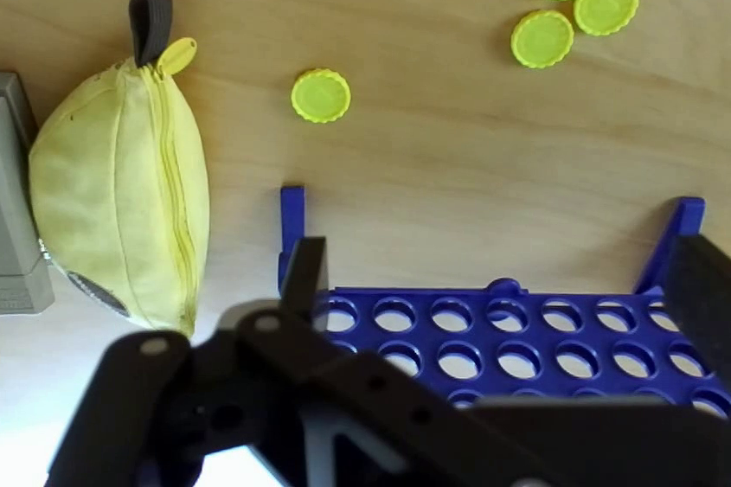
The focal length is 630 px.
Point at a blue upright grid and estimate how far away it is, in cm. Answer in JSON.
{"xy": [484, 338], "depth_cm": 36.9}
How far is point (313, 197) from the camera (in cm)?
40.4
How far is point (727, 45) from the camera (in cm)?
34.5
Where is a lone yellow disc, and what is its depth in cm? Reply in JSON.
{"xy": [319, 95], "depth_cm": 34.9}
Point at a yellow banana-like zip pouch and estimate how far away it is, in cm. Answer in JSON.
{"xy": [118, 193], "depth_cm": 33.4}
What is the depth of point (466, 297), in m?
0.39
